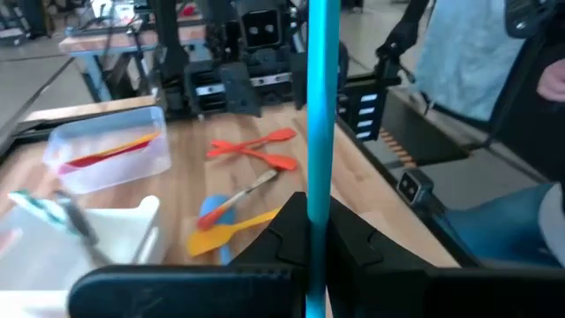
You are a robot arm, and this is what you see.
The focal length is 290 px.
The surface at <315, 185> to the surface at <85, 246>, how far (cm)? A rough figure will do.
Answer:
41
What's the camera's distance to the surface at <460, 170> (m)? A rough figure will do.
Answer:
1.85
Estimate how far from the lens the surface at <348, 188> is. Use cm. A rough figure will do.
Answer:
51
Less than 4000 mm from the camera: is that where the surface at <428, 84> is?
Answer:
yes
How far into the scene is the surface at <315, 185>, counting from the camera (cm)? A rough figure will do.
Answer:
8
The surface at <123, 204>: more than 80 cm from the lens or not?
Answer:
no
